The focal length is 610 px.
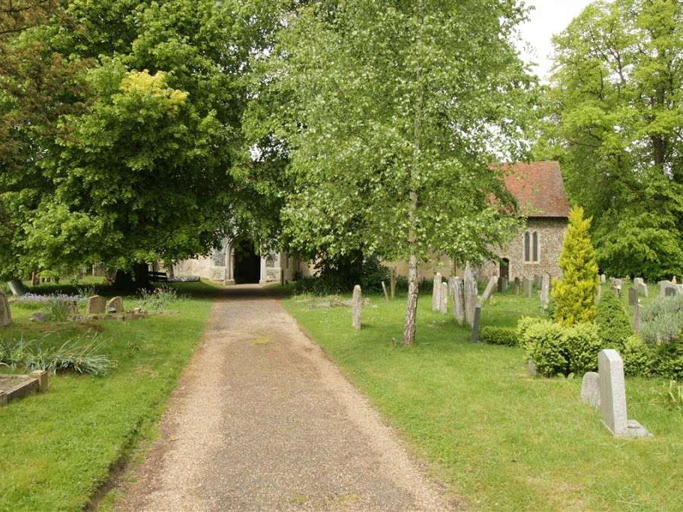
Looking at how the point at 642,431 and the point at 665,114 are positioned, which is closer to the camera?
the point at 642,431

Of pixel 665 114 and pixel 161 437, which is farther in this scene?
pixel 665 114

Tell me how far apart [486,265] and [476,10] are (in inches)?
1078

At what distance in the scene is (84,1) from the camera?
24.2 m

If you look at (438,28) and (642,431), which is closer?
(642,431)

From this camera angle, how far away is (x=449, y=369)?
11.4 meters

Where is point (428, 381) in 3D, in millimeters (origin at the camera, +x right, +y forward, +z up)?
(1490, 10441, -2144)

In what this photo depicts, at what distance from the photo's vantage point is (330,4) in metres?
21.8

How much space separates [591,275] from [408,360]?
15.2 feet

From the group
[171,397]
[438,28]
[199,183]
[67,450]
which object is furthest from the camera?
[199,183]

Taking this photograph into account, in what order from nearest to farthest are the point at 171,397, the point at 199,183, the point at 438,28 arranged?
1. the point at 171,397
2. the point at 438,28
3. the point at 199,183

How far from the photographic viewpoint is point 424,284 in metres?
31.1

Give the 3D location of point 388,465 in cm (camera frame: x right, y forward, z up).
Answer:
(52, 667, -229)

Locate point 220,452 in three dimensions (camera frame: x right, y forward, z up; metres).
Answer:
(-1.40, 7.13, -2.28)

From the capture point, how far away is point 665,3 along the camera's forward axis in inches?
1221

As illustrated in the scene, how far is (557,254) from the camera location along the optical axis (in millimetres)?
39928

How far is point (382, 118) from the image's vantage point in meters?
13.6

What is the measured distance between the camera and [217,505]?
5.63 meters

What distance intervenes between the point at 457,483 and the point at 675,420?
344cm

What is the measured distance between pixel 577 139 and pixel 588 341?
27.0 m

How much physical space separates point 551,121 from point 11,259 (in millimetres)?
30910

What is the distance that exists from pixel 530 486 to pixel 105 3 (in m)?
24.9

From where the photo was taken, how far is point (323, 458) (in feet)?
22.7
